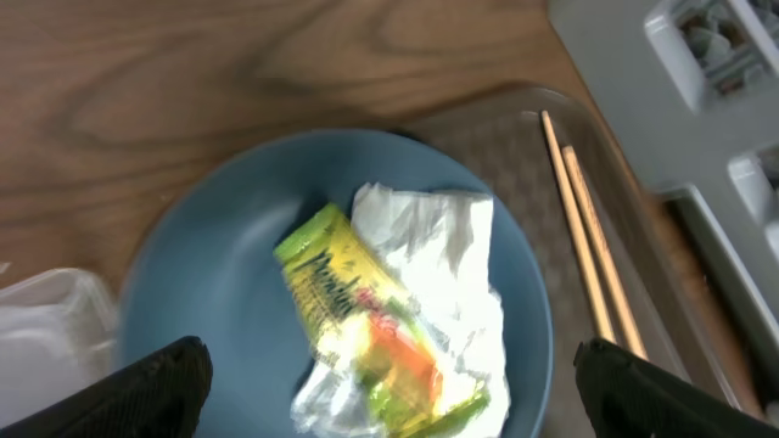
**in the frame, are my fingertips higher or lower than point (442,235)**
lower

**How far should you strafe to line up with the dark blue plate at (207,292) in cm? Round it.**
left by 10 centimetres

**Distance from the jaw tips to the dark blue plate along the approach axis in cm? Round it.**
around 10 centimetres

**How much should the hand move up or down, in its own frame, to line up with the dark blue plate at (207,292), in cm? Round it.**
down by 5 centimetres

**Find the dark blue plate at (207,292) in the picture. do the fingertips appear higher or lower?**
lower

